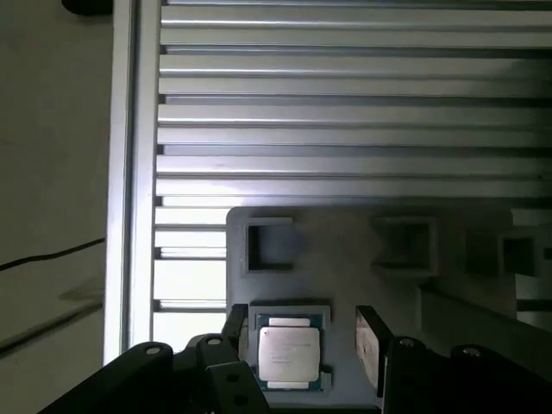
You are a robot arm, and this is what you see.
Q: Ranking the grey fixture @ (x=345, y=250) and the surface at (x=379, y=364) by distance from the camera, which comes out farther?
A: the grey fixture @ (x=345, y=250)
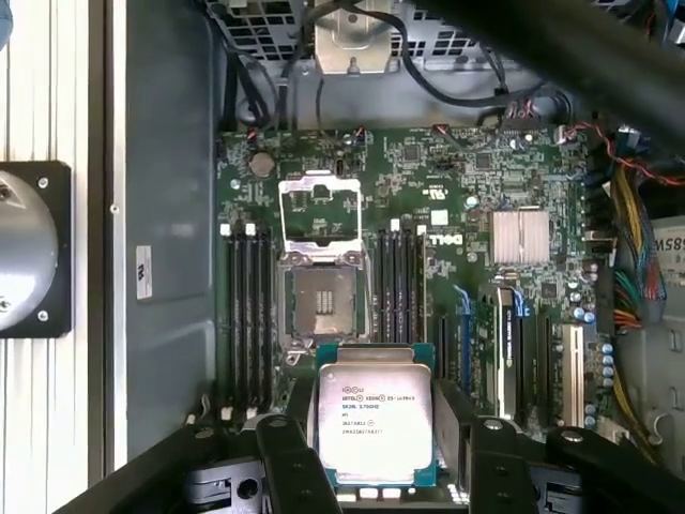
Q: Ranking the cpu @ (x=376, y=423) and the socket @ (x=319, y=304) by distance from the camera, which comes out farther?
A: the socket
